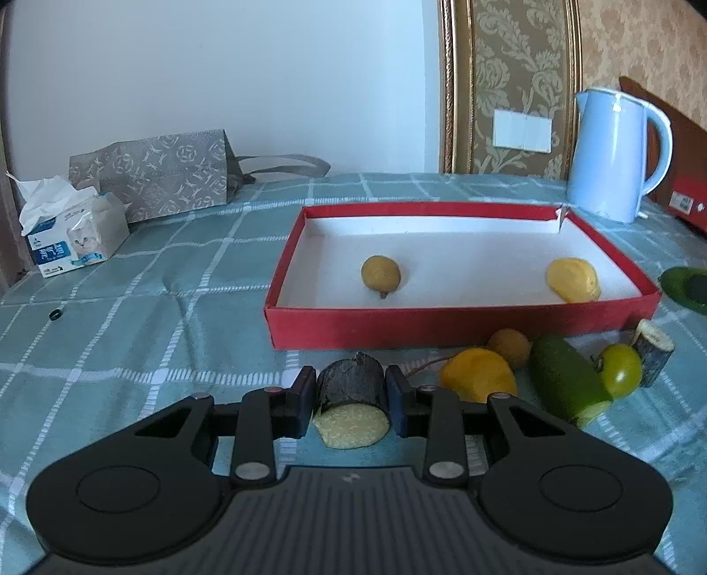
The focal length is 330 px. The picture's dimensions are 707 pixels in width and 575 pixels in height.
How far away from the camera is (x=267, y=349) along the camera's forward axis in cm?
21.3

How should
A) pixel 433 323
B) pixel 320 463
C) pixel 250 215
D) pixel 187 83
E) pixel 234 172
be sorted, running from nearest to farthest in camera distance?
1. pixel 320 463
2. pixel 433 323
3. pixel 250 215
4. pixel 234 172
5. pixel 187 83

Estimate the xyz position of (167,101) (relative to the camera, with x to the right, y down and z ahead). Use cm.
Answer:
(-43.8, -46.1, 60.1)

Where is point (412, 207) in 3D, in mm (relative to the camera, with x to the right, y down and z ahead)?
(67, -94, 348)

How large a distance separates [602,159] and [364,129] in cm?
52.4

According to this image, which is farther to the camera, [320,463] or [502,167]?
[502,167]

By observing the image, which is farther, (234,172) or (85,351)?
(234,172)

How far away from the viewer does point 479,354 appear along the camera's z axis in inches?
6.38

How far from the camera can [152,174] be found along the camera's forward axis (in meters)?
0.422

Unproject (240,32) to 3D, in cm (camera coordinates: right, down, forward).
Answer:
(-25.2, -59.4, 54.3)

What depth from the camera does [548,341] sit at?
0.172m

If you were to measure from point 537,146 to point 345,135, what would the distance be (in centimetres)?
48.0

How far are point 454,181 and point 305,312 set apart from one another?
0.491m

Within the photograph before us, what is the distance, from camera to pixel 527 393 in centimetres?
17.0

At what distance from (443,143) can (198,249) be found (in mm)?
557

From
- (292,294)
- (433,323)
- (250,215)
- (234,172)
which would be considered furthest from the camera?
(234,172)

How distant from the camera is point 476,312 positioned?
0.186 metres

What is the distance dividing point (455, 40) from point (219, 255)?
645 mm

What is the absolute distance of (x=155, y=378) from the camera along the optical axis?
0.187m

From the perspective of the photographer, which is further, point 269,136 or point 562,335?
point 269,136

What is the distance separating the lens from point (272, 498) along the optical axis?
52 mm

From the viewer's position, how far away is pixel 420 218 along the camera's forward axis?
350 mm

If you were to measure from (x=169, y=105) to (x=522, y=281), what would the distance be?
810 millimetres
